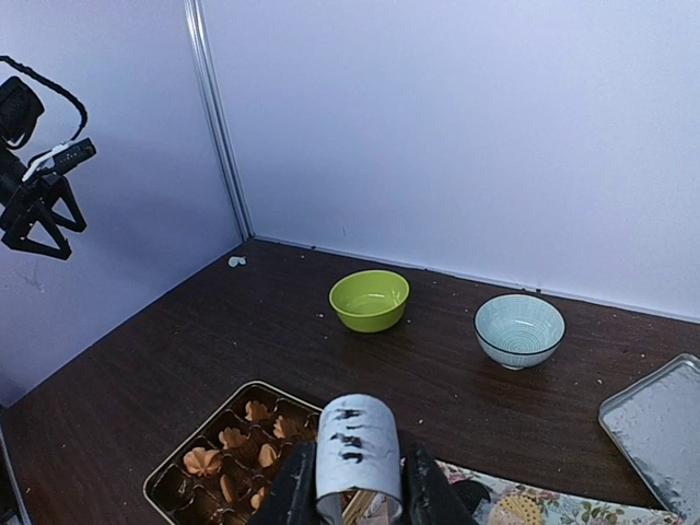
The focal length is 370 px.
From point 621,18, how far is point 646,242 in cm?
31.3

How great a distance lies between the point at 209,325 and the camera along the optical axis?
1.938ft

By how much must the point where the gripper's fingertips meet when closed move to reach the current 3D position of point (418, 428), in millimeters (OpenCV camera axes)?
(66, 127, 277)

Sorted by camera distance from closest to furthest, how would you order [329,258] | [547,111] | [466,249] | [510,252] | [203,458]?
[203,458] → [547,111] → [510,252] → [466,249] → [329,258]

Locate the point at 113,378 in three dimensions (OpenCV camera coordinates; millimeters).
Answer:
(-389, 191, 487)

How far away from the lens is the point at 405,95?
0.54 meters

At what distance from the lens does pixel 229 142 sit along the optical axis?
821mm

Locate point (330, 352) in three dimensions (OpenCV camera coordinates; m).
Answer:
(-0.034, 0.127, 0.497)

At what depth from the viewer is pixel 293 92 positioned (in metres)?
0.66

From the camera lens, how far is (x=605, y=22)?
32.9 centimetres

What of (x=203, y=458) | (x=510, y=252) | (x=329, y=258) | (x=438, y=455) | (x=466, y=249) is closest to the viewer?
(x=203, y=458)

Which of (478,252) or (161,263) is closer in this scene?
(478,252)

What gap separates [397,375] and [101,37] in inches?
31.67

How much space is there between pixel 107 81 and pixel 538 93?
2.494 feet

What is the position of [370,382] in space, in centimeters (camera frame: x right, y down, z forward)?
(1.8, 15.1, 44.0)

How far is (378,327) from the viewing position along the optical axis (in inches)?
19.59

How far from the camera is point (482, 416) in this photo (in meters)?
0.37

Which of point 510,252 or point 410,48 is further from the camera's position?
point 510,252

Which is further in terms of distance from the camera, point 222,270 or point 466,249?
point 222,270

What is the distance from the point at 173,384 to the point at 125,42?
66.2 centimetres

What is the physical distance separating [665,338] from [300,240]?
2.422 ft

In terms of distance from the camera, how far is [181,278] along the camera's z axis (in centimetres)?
79.9

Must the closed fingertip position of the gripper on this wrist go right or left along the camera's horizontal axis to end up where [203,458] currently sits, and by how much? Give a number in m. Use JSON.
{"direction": "left", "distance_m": 0.149}

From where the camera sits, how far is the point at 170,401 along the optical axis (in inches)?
17.41

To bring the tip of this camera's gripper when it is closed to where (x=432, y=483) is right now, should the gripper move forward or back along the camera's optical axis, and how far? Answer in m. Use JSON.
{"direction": "back", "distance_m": 0.024}

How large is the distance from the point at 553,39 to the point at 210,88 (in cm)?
71.1

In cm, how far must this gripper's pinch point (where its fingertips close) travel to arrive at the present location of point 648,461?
37.0
